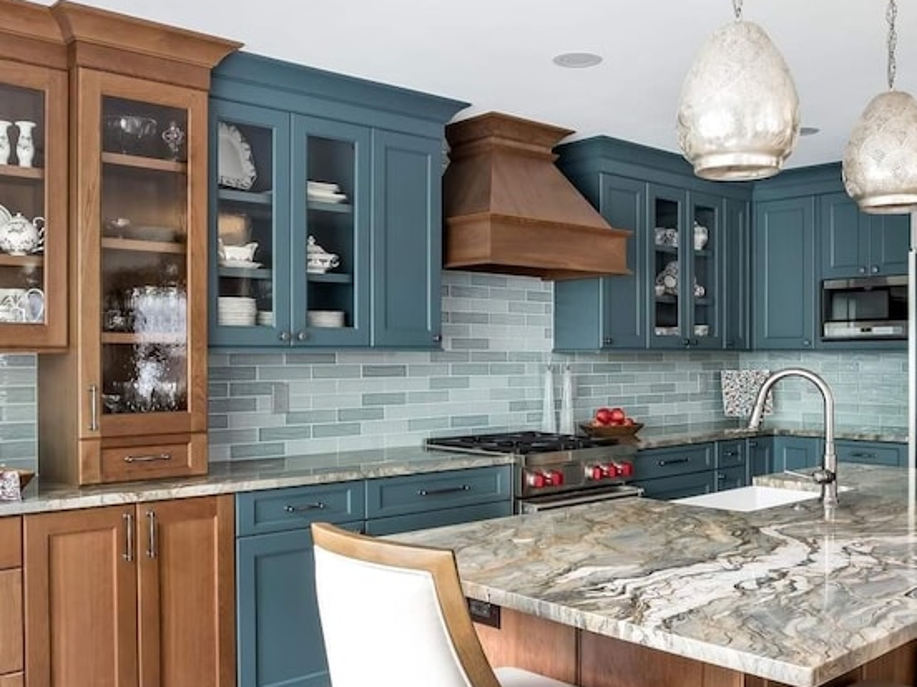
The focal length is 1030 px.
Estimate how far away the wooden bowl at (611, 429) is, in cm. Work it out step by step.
Endpoints: (580, 427), (643, 427)
Actual size ≈ 32.5 cm
Apparent size = 643 − 580 = 63 px
Distance from the camera = focal length × actual size / apparent size = 1030 × 32.5 / 63 = 531.3 cm
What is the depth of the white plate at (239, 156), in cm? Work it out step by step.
Endpoints: (235, 126), (235, 189)
Actual size ≈ 23.4 cm
Apparent size = 189 − 126 = 63 px
Distance from the camera = focal length × actual size / apparent size = 1030 × 23.4 / 63 = 382.6 cm
